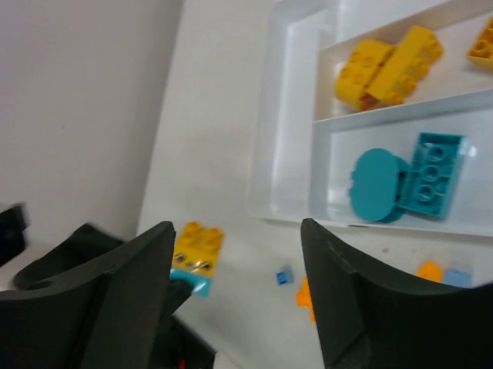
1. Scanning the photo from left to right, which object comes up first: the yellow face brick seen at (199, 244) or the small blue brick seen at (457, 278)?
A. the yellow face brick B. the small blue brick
A
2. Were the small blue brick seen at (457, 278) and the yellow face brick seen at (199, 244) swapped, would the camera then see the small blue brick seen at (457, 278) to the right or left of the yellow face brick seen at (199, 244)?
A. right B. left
B
